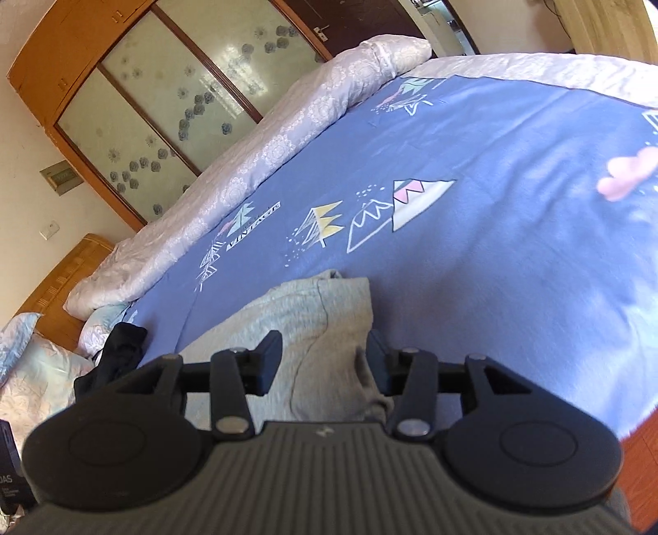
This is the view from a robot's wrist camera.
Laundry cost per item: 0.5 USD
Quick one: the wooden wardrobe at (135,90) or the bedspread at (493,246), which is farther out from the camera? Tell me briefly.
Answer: It's the wooden wardrobe.
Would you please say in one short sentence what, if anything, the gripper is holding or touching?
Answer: The gripper doesn't appear to be holding anything, though a grey cloth lies just beyond its open fingers.
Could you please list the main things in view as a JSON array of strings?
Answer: ["bed", "blue bedding with printed designs", "grey cloth", "black cloth", "pillows", "wooden headboard", "wardrobe with patterned panels", "black gripper"]
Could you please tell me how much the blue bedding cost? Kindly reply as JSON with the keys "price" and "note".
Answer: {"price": null, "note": "The price can't be told from the photo."}
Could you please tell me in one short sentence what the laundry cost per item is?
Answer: The laundry cost per item is 0.5 USD.
